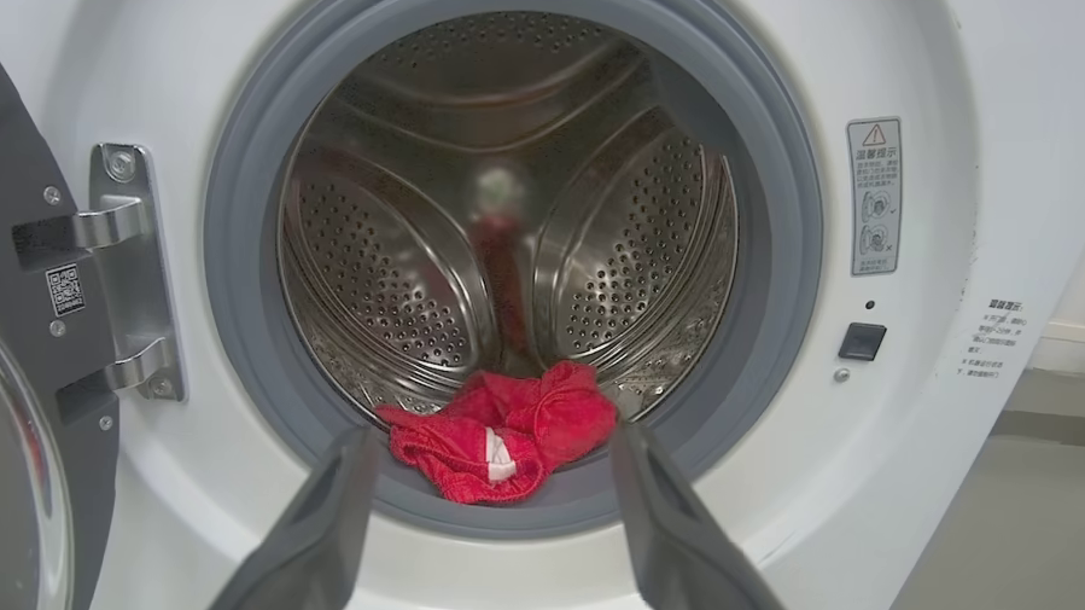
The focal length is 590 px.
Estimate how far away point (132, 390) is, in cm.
33.9
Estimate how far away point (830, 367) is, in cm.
34.7
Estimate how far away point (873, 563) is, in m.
0.398
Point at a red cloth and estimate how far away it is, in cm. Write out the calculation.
Location: (548, 414)
Opposite edges: (413, 465), (607, 399)
Size in pixels = √((607 - 413)² + (465 - 399)²) = 205 px
True size ≈ 15.1 cm
Distance from the camera = focal length × true size / size in pixels = 590 × 15.1 / 205 = 43.5 cm
